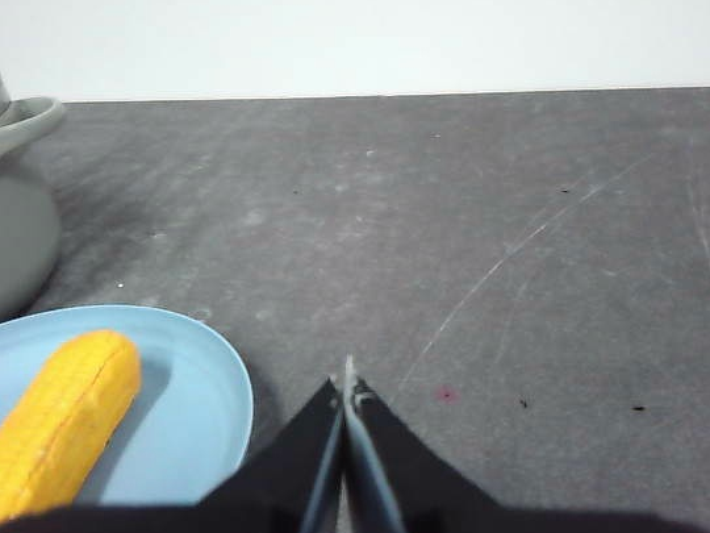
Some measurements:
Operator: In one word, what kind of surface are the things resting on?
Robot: Table
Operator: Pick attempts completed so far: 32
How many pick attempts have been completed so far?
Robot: 32 attempts
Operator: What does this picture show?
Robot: A yellow toy corn cob lies on a light blue plate on a dark grey surface, with part of a grey rounded object at the left and a dark gripper at the bottom.
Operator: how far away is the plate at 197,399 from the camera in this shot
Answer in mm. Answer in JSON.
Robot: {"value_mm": 299}
